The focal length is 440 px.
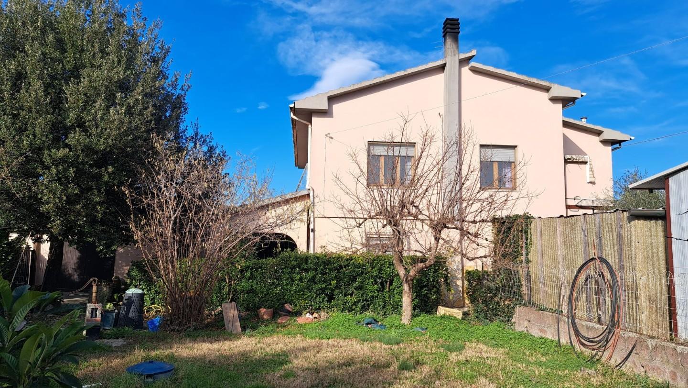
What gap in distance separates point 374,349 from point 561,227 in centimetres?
448

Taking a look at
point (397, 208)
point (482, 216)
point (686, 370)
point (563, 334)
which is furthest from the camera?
point (482, 216)

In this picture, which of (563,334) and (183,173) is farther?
(183,173)

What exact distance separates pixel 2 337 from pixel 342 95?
11232 millimetres

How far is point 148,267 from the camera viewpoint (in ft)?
32.1

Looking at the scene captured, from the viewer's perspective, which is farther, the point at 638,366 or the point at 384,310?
the point at 384,310

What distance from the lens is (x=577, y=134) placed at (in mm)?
15094

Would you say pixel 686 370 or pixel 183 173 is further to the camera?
pixel 183 173

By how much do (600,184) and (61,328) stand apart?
50.1 ft

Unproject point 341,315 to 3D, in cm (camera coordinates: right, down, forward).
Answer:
(-5, 299, 1091)

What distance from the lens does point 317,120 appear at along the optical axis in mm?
13516

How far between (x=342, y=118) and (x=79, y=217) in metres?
7.57

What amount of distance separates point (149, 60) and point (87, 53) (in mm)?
1784

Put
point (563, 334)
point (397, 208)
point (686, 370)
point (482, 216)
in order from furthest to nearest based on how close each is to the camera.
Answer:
point (482, 216), point (397, 208), point (563, 334), point (686, 370)

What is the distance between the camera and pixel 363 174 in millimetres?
12133

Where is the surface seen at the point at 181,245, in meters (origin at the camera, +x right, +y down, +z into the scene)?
(-3.77, 1.19, 10.30)

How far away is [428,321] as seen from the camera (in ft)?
33.9

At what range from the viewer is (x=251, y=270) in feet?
36.6

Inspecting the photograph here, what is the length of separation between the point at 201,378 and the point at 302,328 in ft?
13.6

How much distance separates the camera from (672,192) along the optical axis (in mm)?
6336

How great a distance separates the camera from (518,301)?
32.3 ft

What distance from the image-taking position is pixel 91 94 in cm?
1071

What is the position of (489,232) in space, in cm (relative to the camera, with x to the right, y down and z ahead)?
(428, 112, 1299)
